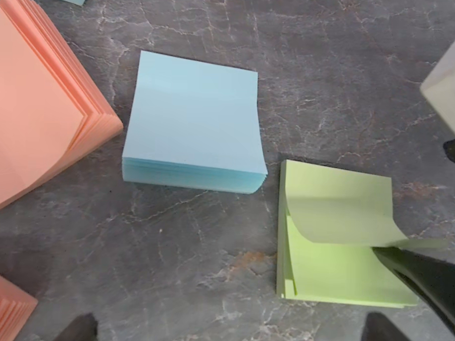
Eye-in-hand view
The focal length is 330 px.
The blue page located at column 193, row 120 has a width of seventy-five millimetres.
